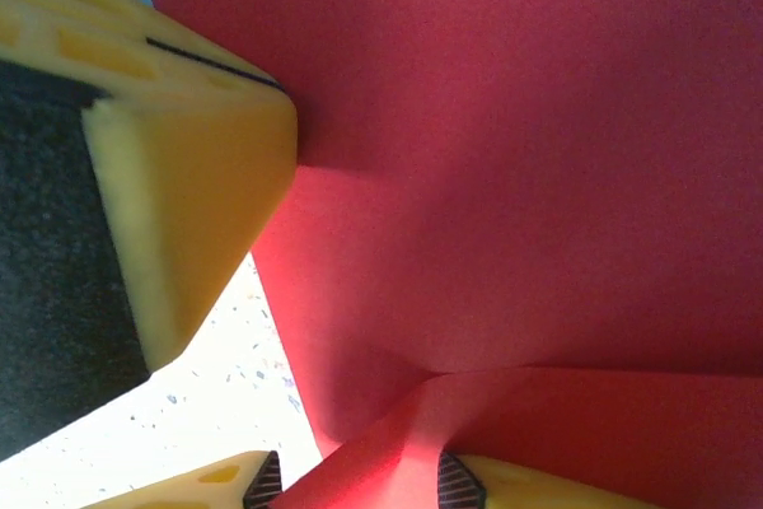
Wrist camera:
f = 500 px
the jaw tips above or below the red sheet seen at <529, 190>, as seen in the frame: Below
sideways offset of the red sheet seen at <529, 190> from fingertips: Right 2 centimetres
